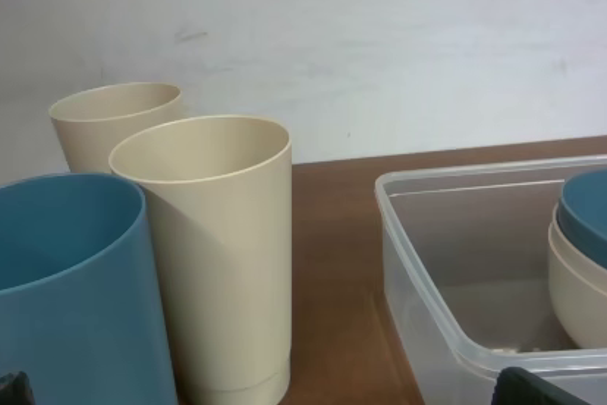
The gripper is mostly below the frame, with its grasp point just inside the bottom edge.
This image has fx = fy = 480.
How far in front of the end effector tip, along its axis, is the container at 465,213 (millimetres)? 257 mm.
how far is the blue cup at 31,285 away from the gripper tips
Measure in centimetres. 10.2 cm.
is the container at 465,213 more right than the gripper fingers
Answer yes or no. Yes.
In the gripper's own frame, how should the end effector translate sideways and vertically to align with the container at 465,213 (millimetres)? 147 mm right and 77 mm down.
